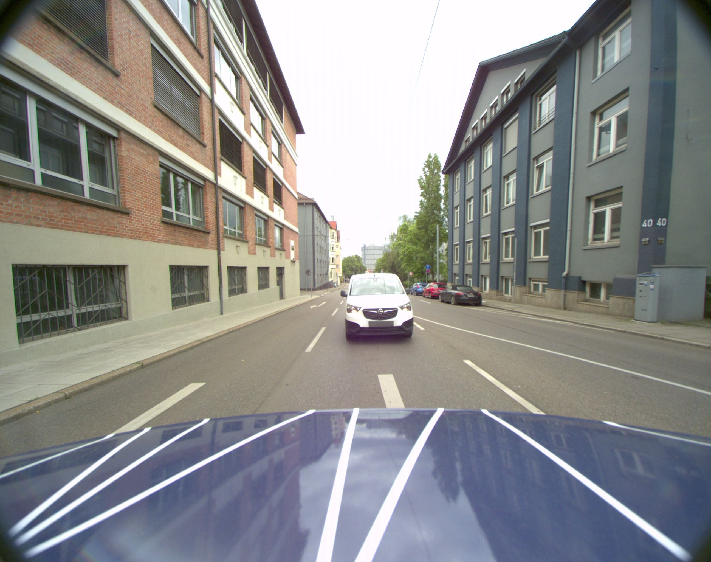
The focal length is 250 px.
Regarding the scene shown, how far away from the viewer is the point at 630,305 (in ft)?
31.0

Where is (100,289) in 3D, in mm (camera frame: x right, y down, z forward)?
(-6641, 154, 6472)

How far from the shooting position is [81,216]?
5.91 meters

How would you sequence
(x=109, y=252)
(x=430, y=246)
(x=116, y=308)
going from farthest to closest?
1. (x=430, y=246)
2. (x=116, y=308)
3. (x=109, y=252)

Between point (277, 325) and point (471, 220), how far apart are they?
20.4 meters

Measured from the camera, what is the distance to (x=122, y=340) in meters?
6.84

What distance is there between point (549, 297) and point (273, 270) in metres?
17.8

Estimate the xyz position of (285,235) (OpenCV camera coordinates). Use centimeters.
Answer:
(-651, -439, 2272)

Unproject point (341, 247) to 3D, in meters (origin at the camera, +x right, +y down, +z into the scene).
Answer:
(-4.91, -11.48, 77.96)

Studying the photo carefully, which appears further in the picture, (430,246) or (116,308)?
(430,246)

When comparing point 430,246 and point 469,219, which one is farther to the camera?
point 430,246

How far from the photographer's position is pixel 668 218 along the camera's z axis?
28.2ft

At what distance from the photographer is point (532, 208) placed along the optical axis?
14.9m

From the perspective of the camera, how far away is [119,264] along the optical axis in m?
6.79

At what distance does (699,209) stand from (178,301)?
1878 centimetres

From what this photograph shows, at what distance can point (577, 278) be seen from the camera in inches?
464

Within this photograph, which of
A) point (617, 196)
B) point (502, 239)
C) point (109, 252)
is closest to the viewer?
point (109, 252)

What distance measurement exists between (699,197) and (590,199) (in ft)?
10.1

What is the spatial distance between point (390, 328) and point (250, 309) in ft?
37.4

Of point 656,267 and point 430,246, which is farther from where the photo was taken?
point 430,246

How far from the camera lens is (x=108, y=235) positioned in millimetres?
6542

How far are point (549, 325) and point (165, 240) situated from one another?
46.8 feet

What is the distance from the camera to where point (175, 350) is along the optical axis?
6.36m
